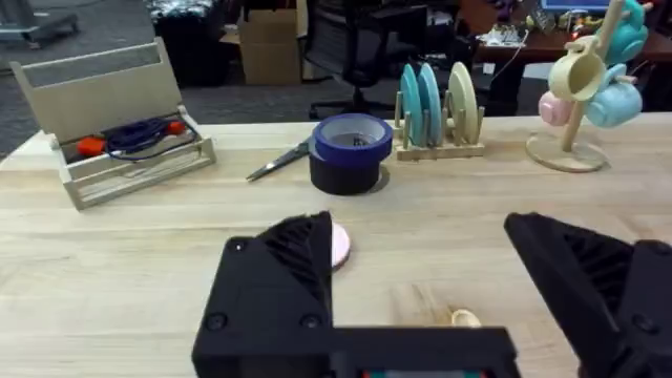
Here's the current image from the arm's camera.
The depth of point column 635, row 185 is 492 millimeters.
Point column 153, row 171 has a depth from the camera of 517 millimeters.
The distance between the camera and point column 470, row 37 comes out to 1412 millimeters.
The distance between the lens and point column 316, row 49 is 2220 millimeters.
Between point column 361, row 277 and point column 69, row 175, the one more in the foreground is point column 361, row 277.
Judging by eye, point column 466, row 171 is 526 millimeters from the camera.
